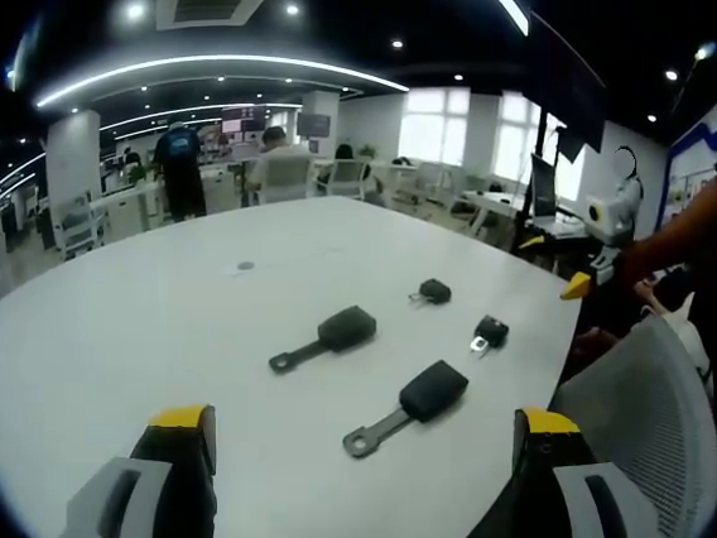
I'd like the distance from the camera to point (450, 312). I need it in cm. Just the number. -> 45.2
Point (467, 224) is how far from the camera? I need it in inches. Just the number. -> 107.5
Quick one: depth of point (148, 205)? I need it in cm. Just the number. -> 220.8
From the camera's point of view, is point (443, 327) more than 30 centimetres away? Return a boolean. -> True
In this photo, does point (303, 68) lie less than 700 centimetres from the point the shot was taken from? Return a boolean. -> True
